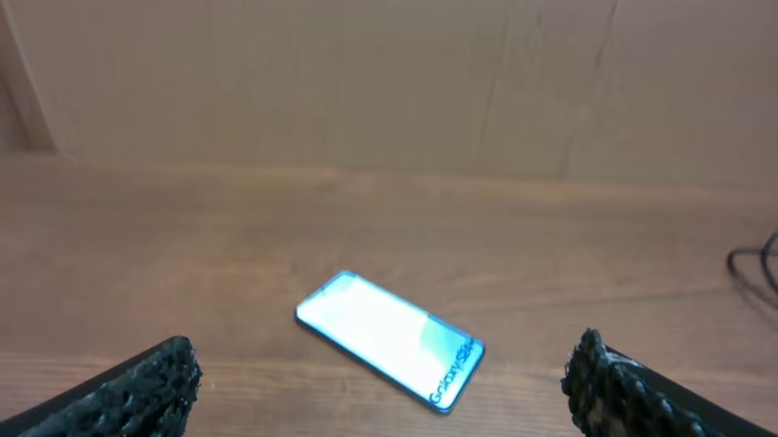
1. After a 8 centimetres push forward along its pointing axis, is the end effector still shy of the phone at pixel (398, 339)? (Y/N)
Y
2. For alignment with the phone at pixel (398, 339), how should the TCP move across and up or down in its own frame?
right by 0.7 centimetres, down by 16.2 centimetres
